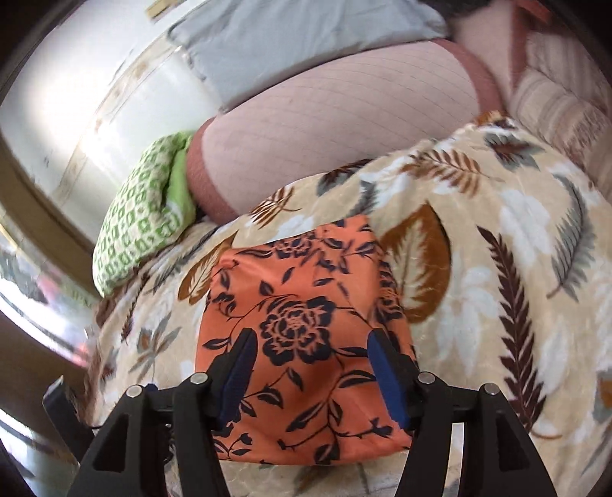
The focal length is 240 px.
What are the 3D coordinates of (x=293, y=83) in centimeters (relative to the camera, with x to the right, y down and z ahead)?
(-3.7, -39.6, 38.6)

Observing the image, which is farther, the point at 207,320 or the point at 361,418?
the point at 207,320

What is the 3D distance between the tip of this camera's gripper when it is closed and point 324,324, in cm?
5.9

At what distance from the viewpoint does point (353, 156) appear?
0.43m

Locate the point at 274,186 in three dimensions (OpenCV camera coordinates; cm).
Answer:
(-7.8, -17.7, 47.8)

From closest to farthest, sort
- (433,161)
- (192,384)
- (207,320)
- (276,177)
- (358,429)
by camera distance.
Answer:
(192,384) → (358,429) → (207,320) → (433,161) → (276,177)

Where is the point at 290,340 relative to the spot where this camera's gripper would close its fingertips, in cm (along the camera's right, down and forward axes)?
(-1.9, 2.6, 6.9)

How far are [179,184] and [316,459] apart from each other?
617mm

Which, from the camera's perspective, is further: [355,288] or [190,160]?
[190,160]

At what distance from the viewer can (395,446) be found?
0.366 ft

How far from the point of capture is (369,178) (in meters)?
0.36

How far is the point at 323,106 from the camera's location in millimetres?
375

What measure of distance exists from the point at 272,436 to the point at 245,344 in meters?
0.11

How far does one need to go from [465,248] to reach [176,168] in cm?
67.4

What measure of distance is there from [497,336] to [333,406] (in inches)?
6.19

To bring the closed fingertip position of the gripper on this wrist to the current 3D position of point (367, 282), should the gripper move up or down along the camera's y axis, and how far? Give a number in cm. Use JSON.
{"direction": "up", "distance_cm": 2.5}

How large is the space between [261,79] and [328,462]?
2.169 ft

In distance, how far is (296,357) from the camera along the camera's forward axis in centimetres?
18.6

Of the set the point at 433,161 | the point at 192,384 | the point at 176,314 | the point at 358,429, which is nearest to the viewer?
the point at 192,384

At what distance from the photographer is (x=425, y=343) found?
19.5cm

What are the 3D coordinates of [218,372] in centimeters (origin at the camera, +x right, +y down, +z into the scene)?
(-3.5, 4.0, 7.8)

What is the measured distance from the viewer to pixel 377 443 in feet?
0.39

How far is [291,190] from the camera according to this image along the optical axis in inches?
18.09

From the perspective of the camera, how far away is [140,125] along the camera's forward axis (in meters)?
0.55

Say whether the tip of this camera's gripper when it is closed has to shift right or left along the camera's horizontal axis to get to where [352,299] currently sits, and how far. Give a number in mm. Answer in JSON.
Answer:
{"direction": "right", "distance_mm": 33}

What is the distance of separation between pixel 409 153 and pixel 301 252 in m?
0.26

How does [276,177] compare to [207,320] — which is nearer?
[207,320]
